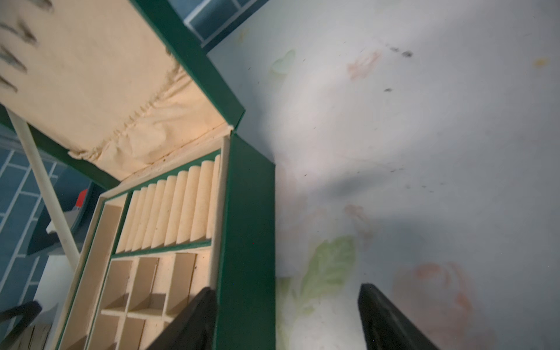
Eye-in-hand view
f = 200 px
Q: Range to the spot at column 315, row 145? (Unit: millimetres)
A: 182 mm
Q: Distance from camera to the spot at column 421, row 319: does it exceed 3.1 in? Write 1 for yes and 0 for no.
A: 1
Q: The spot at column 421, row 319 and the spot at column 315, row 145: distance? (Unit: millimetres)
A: 134 mm
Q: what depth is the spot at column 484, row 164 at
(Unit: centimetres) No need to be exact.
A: 12 cm
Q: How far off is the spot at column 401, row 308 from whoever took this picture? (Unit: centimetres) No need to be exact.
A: 11 cm
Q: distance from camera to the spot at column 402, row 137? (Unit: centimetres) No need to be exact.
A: 15 cm
